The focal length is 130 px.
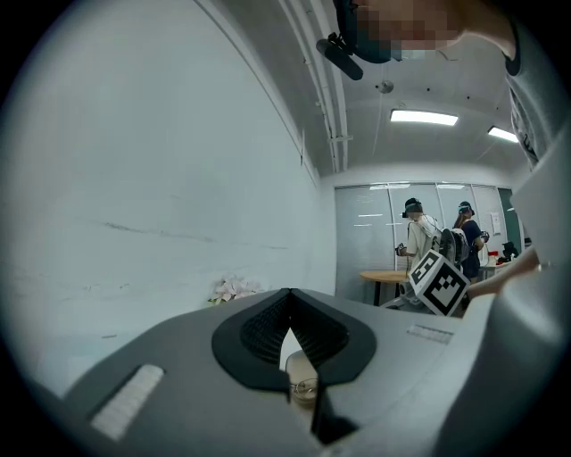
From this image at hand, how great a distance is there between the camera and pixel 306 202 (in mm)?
1570

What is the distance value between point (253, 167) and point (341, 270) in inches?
87.64

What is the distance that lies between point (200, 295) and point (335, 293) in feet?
7.710

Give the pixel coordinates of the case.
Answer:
(298, 364)

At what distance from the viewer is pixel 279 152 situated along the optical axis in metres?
0.939

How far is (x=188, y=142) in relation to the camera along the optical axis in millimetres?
334

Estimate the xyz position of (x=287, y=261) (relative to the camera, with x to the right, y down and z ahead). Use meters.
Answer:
(0.008, 0.272, 1.023)

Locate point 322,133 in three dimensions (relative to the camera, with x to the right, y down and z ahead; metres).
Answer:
(0.712, -1.860, 2.329)

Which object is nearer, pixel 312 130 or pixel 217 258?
pixel 217 258

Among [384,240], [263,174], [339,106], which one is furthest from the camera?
[384,240]

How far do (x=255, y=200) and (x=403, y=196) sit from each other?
8.948 ft

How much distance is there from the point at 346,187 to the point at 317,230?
1.126 meters

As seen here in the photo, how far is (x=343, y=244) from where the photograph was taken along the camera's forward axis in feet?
7.580

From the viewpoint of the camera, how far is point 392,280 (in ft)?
3.749

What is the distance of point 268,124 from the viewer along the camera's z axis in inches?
31.15

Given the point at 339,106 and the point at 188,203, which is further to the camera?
the point at 339,106

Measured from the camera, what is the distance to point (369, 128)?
2099 mm

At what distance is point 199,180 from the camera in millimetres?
388
